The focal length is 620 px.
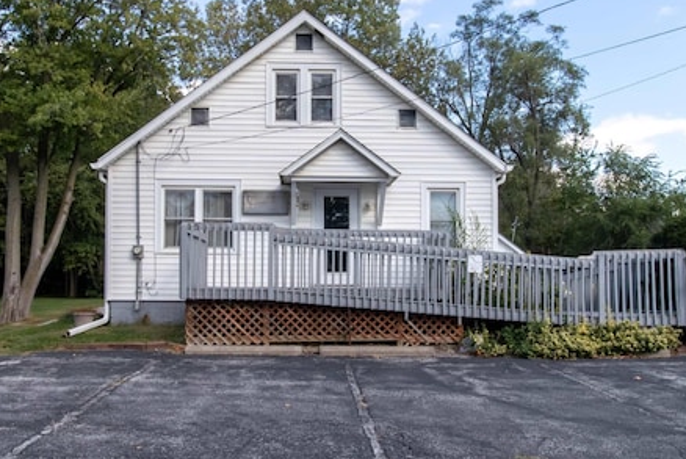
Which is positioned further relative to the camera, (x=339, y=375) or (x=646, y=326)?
(x=646, y=326)

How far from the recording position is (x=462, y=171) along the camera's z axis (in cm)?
1318

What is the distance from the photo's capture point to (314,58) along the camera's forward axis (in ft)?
42.7

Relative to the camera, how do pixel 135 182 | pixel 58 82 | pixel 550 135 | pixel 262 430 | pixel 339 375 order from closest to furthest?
pixel 262 430, pixel 339 375, pixel 135 182, pixel 58 82, pixel 550 135

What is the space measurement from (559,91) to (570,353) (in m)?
25.1

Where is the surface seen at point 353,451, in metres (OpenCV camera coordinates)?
(0.08, 1.76, 5.02)

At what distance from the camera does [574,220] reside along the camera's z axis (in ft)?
72.7

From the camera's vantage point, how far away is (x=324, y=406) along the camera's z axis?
21.3 feet

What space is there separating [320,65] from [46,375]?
810 cm

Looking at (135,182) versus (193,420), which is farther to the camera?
(135,182)

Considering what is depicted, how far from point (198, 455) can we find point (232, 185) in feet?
27.2

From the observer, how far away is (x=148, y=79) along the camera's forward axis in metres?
17.0

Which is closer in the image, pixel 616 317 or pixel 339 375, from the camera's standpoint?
pixel 339 375

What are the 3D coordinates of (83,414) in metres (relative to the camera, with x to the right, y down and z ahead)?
(-2.53, 1.79, 6.05)

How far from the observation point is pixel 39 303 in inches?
1038

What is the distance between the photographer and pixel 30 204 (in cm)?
3087

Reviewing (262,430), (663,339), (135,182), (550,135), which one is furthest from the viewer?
(550,135)

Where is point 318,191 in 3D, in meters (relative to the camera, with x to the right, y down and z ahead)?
(-0.51, -0.79, 12.84)

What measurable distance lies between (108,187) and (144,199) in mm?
776

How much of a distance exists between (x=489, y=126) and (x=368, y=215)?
72.1 feet

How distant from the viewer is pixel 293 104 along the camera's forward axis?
12984mm

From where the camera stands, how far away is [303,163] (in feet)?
39.3

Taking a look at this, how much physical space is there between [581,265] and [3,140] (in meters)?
13.6
